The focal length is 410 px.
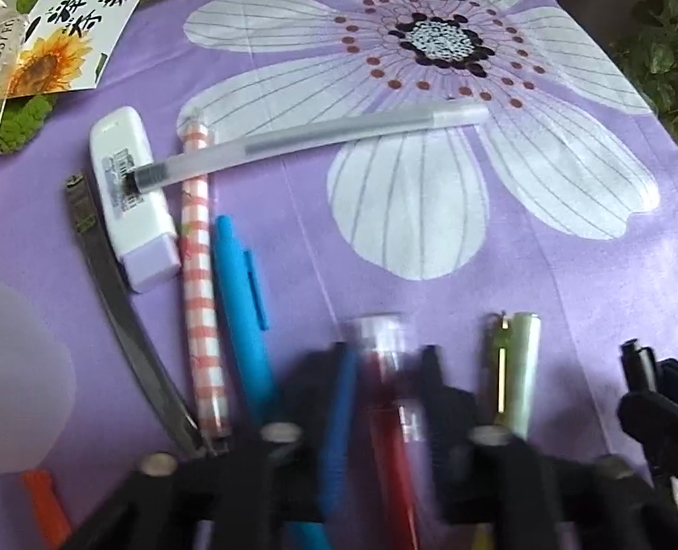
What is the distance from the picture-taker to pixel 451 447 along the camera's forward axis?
3.03 inches

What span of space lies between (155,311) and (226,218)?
0.138 ft

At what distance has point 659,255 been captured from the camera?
139 mm

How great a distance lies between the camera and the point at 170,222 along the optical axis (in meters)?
0.135

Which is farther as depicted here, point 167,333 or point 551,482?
point 167,333

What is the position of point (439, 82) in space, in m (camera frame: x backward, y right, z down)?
(-0.168, 0.045, -0.089)

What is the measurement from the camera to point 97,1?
15.8 centimetres

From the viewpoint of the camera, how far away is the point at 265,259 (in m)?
0.141

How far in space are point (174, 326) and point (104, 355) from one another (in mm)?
32

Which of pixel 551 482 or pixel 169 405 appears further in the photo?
pixel 169 405

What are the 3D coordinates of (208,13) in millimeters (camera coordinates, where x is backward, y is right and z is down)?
(-186, -79, -145)

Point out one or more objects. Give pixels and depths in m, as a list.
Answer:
- pink checked pen (198, 254): 0.133 m
- metal blade (119, 300): 0.132 m
- grey gel pen (323, 138): 0.142 m
- white eraser case (128, 193): 0.132 m
- purple flowered cloth (588, 286): 0.136 m
- red pen (400, 492): 0.110 m

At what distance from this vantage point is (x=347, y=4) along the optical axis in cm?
18.7

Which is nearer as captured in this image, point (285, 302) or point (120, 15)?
point (285, 302)

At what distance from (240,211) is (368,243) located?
49mm

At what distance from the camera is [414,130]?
6.24 inches

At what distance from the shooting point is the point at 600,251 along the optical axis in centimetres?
14.0

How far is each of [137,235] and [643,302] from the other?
0.197 meters
